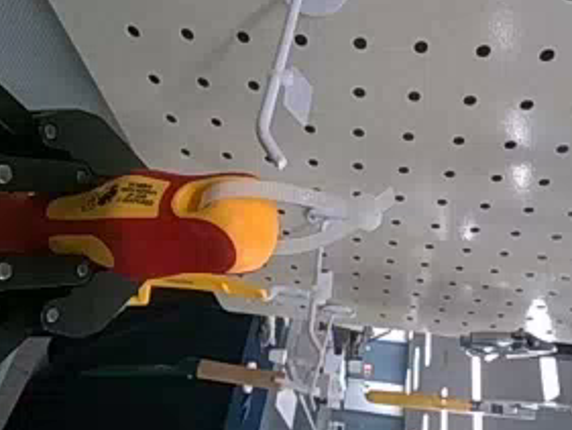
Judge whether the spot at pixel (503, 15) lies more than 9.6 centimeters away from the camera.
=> yes
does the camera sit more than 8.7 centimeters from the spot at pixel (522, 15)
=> yes
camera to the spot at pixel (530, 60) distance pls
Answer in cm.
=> 19.6 centimeters
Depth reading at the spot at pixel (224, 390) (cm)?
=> 157.7 centimeters
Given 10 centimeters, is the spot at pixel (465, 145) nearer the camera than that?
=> no
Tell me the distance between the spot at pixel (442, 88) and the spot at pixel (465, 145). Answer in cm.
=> 4.4 centimeters
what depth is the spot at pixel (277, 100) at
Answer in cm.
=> 25.2 centimeters
